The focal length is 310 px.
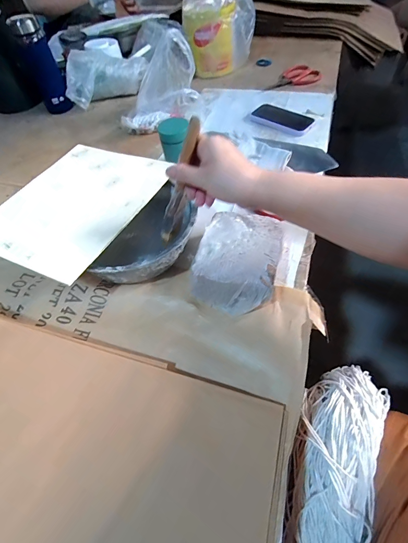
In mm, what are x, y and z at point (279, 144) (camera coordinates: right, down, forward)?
(171, -289, 692)

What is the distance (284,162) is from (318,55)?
28.06 inches

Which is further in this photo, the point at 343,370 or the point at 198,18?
the point at 198,18

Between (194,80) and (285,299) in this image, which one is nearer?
(285,299)

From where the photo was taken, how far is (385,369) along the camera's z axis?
41.69 inches

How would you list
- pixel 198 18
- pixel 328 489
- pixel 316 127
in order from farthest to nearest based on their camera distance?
pixel 198 18 → pixel 316 127 → pixel 328 489

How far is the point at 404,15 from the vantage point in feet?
5.729

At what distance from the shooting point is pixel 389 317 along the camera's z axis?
1.054 m

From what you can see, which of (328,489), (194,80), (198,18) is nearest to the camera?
(328,489)

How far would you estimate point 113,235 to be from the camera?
1.461 ft

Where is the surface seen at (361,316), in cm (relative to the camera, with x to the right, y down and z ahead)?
(56.5, 16.2, 109.4)

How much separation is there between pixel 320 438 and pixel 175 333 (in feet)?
0.772

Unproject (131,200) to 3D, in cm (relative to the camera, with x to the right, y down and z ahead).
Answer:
(-11.5, -11.2, 48.1)

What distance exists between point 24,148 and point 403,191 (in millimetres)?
857

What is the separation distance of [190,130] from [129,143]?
1.552 ft

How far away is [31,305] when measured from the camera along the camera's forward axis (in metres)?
0.477

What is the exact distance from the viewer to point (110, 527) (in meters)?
0.283

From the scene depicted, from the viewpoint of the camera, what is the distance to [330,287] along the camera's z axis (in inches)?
44.19

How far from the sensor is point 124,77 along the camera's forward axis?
0.864m

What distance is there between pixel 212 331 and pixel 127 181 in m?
0.294

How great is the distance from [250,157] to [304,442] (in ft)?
1.696

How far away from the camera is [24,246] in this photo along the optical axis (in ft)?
1.457

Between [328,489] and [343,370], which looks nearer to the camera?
[328,489]
